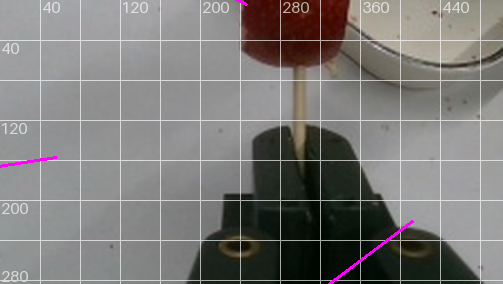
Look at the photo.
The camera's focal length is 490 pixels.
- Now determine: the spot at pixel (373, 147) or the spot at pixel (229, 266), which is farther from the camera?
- the spot at pixel (373, 147)
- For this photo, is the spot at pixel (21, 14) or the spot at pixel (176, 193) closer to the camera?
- the spot at pixel (176, 193)
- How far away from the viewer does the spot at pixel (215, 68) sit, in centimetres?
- 15.7 cm
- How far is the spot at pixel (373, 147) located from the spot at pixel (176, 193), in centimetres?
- 5.9 cm
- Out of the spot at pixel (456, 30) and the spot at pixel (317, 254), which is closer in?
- the spot at pixel (317, 254)
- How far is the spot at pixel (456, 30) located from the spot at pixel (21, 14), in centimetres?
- 14.9 cm
